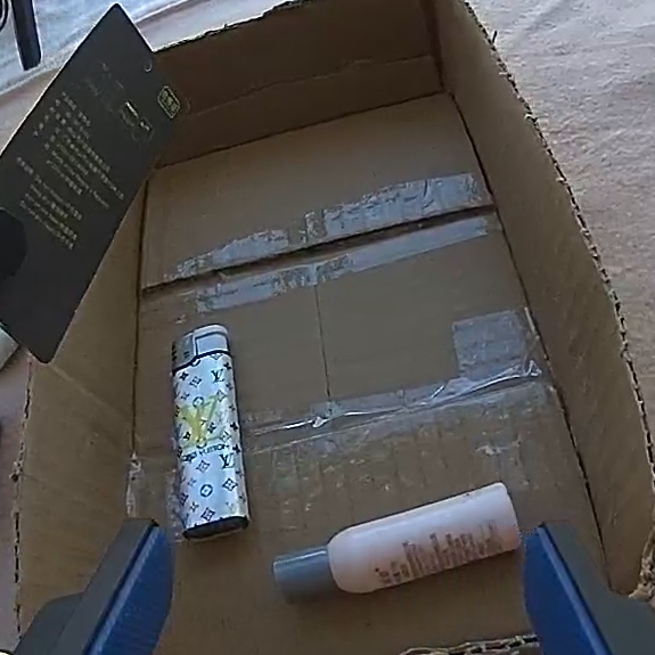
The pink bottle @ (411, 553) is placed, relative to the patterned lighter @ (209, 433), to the right in this shot.
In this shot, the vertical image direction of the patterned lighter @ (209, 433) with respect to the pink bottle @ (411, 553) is up.
